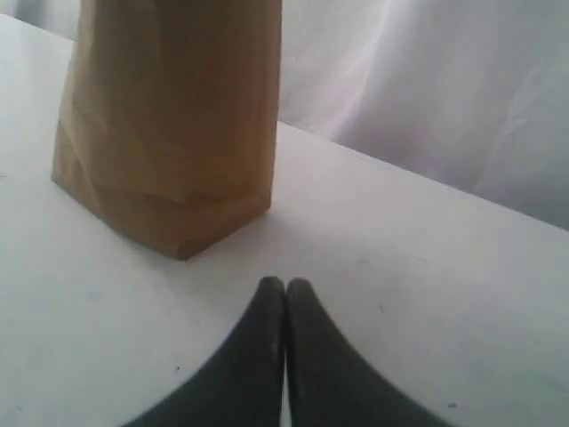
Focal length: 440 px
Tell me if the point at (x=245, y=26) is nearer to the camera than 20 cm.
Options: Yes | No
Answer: No
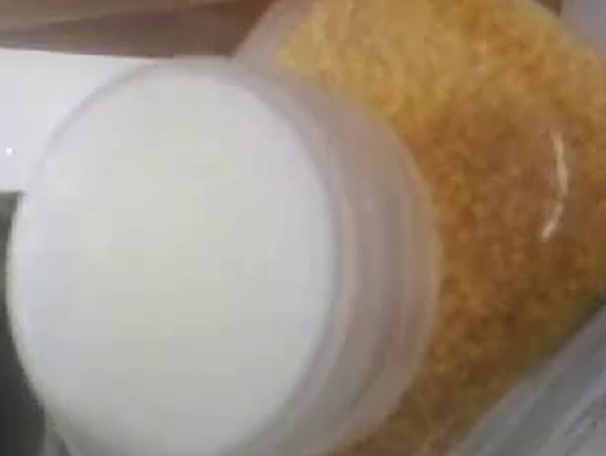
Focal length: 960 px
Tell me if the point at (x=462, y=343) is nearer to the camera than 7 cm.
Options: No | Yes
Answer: No
